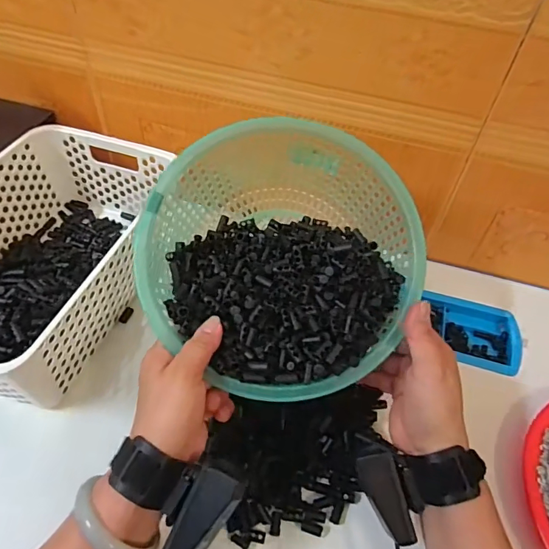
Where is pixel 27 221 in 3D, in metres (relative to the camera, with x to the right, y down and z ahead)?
(-0.312, -0.068, 0.572)

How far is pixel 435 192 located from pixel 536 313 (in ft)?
0.62

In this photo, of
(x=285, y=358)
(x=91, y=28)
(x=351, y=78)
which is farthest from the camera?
(x=91, y=28)

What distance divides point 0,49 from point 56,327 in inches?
15.49

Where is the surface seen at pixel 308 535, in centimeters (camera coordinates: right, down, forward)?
(3.0, 22.6, 39.7)

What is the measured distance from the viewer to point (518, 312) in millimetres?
555

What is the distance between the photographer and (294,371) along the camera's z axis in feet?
1.19

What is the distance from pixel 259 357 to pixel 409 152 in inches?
11.52

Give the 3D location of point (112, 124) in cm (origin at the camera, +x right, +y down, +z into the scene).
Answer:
(-21.1, -19.6, 58.7)

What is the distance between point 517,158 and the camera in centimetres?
48.1

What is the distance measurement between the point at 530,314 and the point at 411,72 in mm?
321

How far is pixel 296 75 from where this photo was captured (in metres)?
0.47

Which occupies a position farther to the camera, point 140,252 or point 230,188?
point 230,188

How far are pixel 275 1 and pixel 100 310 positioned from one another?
0.35 m

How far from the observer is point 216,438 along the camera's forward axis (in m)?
0.42

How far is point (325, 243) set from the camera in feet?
1.42

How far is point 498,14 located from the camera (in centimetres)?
38.2

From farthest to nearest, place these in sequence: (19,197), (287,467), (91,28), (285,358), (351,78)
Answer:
1. (19,197)
2. (91,28)
3. (351,78)
4. (287,467)
5. (285,358)

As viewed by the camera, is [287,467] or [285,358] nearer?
[285,358]

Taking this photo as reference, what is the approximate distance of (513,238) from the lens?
0.55m

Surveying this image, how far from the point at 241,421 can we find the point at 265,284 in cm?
13.5

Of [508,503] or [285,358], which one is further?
[508,503]

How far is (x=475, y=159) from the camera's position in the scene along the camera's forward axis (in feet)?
1.59
